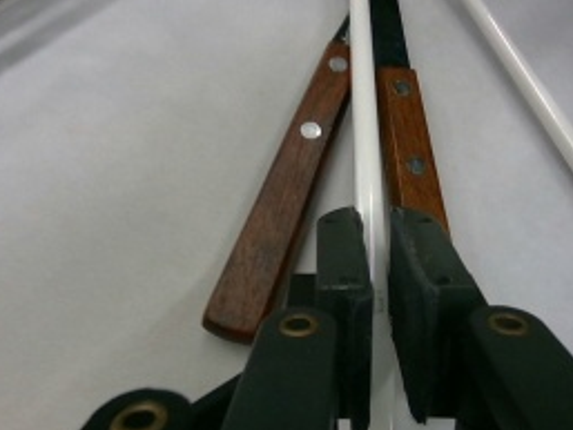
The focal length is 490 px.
How wide is the knife handle located at column 246, row 292 from the gripper's point of view?

1.3 cm

If I'm looking through this camera, how far away is the knife handle located at column 246, row 292?

12.0 cm

